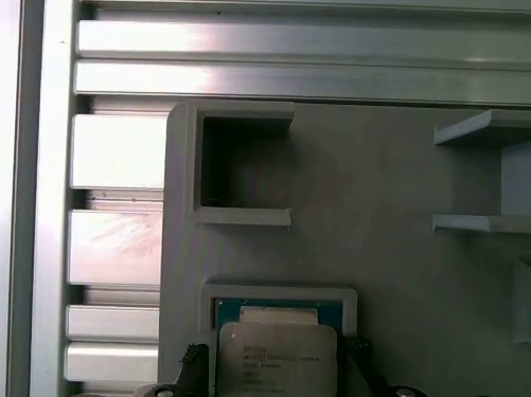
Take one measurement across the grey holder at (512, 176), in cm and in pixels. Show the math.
Physical size ~ 3.5 cm
Opposite edges: (511, 232), (514, 120)
Apparent size = sqrt((514 - 511)**2 + (232 - 120)**2) = 112 px
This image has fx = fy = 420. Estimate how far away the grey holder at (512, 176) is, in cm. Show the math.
Distance = focal length * physical size / apparent size = 420 * 3.5 / 112 = 13.1 cm
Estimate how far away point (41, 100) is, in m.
0.176
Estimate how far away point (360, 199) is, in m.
0.168
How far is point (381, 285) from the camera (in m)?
0.167
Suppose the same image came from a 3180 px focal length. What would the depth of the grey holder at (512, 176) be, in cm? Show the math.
Distance = focal length * physical size / apparent size = 3180 * 3.5 / 112 = 99.4 cm
